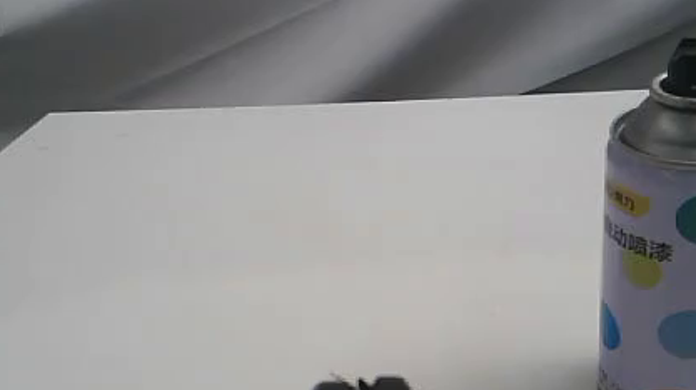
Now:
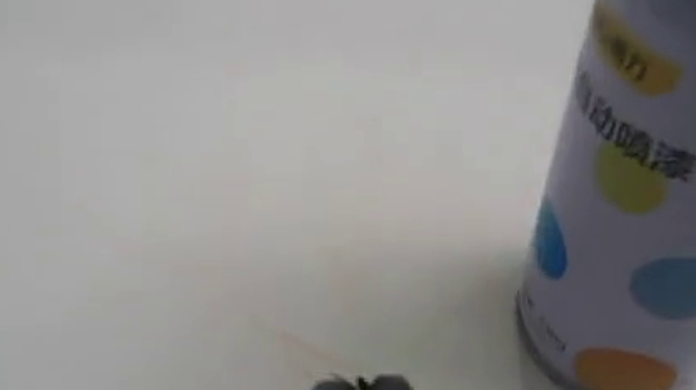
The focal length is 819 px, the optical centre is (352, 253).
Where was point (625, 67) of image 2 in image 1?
[624, 204]
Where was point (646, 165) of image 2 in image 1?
[647, 256]
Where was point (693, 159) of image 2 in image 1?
[670, 247]
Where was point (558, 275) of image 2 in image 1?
[616, 346]
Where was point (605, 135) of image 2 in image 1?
[622, 245]
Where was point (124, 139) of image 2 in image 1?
[317, 312]
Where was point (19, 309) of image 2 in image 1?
out of view
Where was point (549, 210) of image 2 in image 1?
[604, 306]
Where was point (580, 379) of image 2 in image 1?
out of view
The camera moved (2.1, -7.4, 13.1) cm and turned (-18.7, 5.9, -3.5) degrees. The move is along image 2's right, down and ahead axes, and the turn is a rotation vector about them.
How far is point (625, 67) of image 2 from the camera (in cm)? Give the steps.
Same point in image 1: (624, 204)
Lens distortion: small
With the camera's turn undone = (624, 204) rotated by (18.7, -5.9, 3.5) degrees = (560, -59)
Parallax in y = -59 - 67 = -126 px
Pixels from centre = -59 - 253 = -312 px
Depth = (focal length * move down - pixels from centre * move ahead) / parallax = (819 * (-7.4) - (-312) * 13.1) / (-126) = (-6060.6 - (-4087.2)) / (-126) = -1973.4 / (-126) = 15.7 cm
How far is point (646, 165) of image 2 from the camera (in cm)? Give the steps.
Same point in image 1: (647, 256)
Lens distortion: small
With the camera's turn undone = (647, 256) rotated by (18.7, -5.9, 3.5) degrees = (574, 0)
Parallax in y = 0 - 165 = -165 px
Pixels from centre = 0 - 253 = -253 px
Depth = (focal length * move down - pixels from centre * move ahead) / parallax = (819 * (-7.4) - (-253) * 13.1) / (-165) = (-6060.6 - (-3314.3)) / (-165) = -2746.3 / (-165) = 16.6 cm
